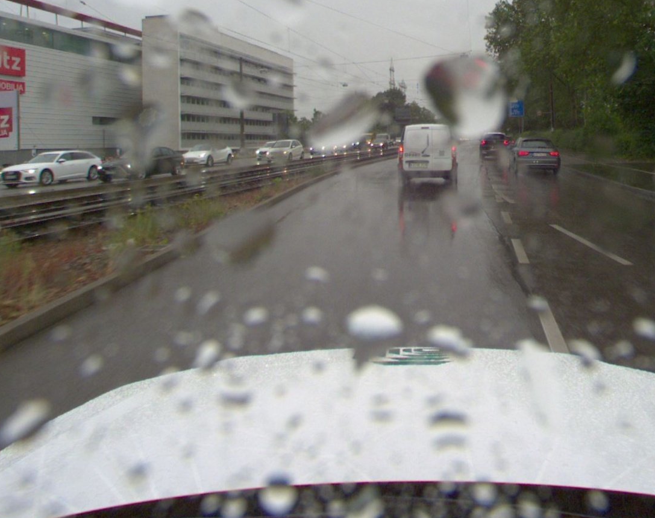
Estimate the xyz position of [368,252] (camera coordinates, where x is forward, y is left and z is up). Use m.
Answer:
(7.67, -0.57, 0.11)

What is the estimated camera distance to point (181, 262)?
24.6 feet

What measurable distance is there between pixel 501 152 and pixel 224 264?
28.0 m

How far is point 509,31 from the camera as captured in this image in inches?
1911

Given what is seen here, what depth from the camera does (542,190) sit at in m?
20.4

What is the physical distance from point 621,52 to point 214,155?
25942 mm

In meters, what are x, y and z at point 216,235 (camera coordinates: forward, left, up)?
(9.11, 1.60, 0.40)

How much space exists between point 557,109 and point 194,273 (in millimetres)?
69889

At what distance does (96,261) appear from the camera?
735 cm

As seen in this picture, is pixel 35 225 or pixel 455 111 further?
pixel 455 111

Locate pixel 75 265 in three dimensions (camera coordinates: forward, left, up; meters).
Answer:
(7.05, 2.74, -0.01)

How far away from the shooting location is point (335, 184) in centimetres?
1796

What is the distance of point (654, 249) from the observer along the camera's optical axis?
289 inches

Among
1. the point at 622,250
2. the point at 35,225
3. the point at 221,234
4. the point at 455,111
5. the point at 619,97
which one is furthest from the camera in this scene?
the point at 619,97

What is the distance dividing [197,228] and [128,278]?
411cm

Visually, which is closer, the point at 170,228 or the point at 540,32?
the point at 170,228

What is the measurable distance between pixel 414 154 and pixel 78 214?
864 centimetres

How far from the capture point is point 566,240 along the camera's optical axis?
8.19 meters

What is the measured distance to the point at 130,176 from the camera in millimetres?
26042

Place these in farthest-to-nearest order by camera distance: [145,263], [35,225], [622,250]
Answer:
[35,225] → [622,250] → [145,263]

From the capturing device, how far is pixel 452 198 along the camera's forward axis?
16015 mm

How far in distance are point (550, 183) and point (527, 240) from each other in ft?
43.8

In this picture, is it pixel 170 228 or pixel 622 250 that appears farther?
pixel 170 228
